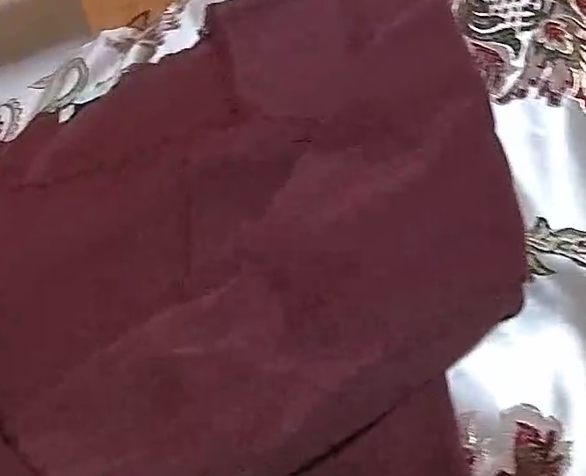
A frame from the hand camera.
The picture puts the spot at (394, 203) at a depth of 25.5 centimeters.
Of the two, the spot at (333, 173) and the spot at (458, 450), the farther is the spot at (333, 173).
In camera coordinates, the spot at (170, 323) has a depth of 27.8 centimeters.
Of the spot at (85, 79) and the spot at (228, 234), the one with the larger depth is the spot at (85, 79).
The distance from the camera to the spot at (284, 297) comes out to 26.9 centimeters.
